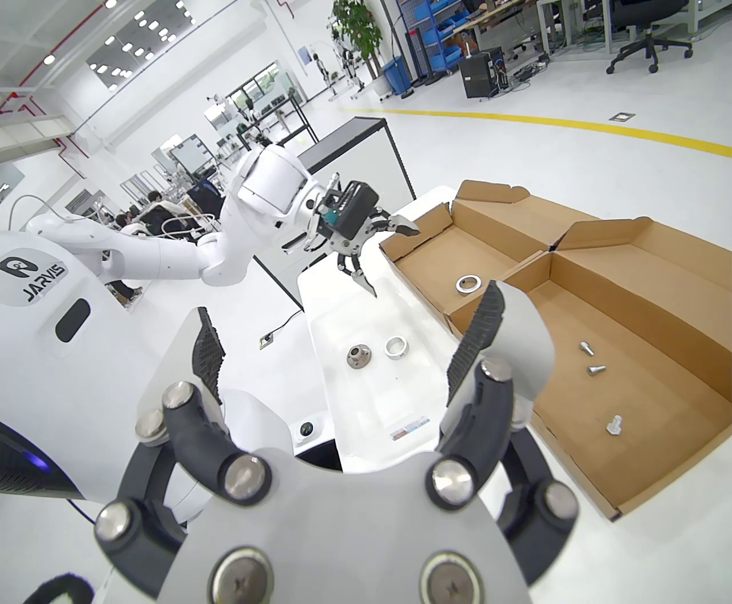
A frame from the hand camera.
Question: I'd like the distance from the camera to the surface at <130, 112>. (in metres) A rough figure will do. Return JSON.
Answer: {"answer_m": 4.4}

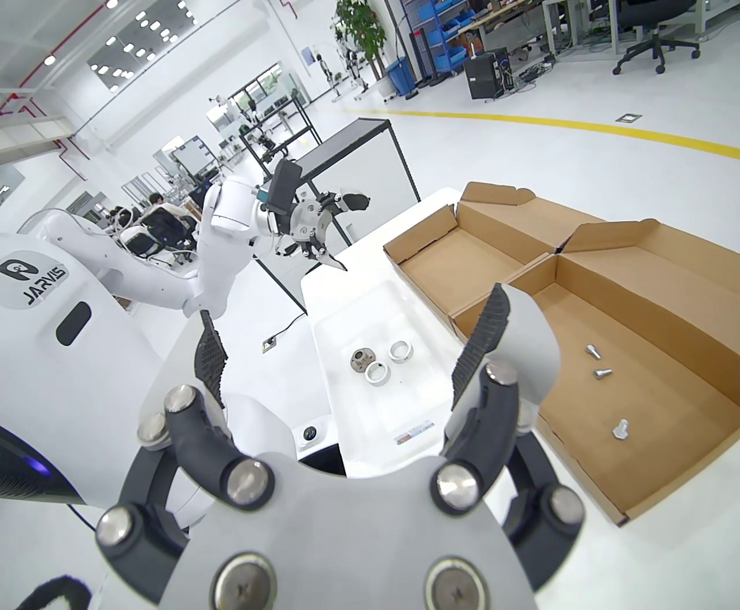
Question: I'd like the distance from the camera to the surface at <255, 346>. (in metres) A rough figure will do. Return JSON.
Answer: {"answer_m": 2.2}

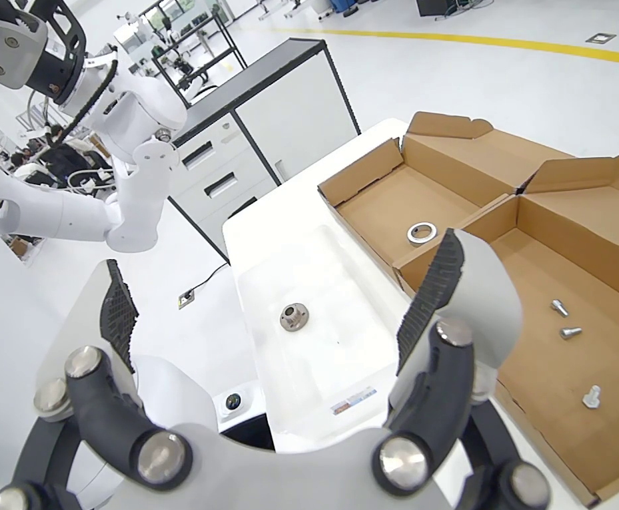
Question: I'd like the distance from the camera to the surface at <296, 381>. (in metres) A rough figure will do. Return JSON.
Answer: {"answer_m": 0.5}

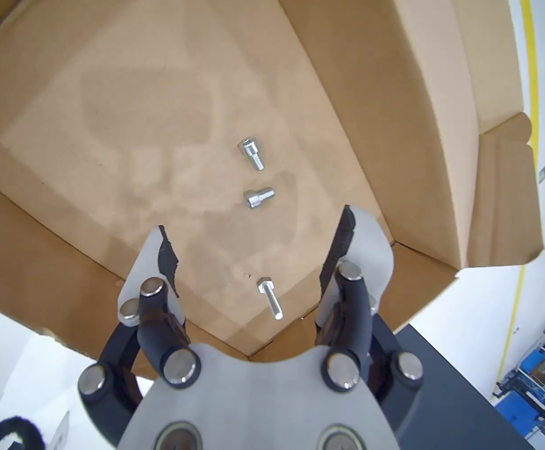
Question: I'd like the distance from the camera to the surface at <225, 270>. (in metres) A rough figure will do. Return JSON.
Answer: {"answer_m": 0.2}

